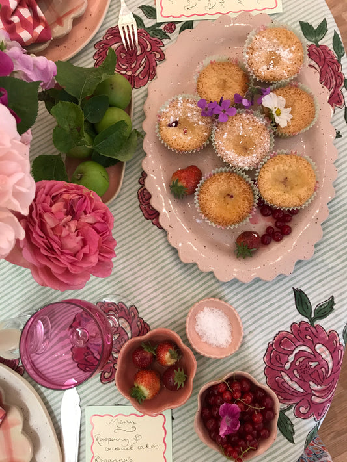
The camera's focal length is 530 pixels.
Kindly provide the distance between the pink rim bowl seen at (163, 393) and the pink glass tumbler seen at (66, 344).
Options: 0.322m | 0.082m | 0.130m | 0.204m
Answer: 0.130m
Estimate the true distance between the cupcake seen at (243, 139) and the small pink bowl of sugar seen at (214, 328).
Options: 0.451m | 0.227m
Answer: 0.227m
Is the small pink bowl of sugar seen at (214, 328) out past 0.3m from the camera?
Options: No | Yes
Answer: Yes
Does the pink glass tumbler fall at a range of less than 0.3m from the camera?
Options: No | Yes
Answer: No
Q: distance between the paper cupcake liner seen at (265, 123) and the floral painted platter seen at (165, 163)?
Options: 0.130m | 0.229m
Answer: 0.130m
